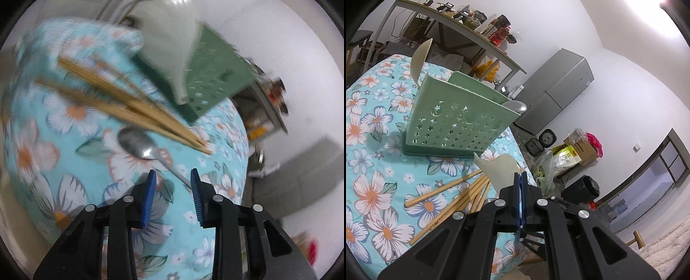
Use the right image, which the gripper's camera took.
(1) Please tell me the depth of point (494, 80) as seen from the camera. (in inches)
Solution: about 73.0 inches
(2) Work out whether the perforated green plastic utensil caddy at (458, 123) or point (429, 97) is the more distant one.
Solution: the perforated green plastic utensil caddy at (458, 123)
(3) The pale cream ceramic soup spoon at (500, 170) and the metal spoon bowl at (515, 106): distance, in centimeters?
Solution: about 14.4 centimeters
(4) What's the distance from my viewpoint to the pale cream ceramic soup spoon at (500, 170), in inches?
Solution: about 6.5 inches
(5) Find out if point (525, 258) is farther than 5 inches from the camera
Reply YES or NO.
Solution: YES
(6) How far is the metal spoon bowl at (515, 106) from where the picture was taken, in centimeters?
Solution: about 25.8 centimeters
